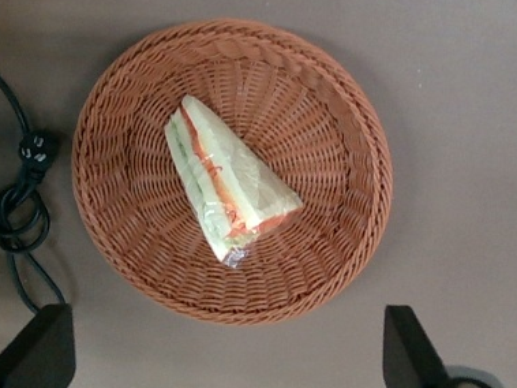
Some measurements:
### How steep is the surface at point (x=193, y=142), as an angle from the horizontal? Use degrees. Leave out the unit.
49

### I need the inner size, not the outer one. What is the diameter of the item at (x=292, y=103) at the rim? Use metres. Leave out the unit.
0.275

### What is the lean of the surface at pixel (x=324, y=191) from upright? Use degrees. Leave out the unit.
86

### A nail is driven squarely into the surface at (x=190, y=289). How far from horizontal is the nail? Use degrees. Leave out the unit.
32

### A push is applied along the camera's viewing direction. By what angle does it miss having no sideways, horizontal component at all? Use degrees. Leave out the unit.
23

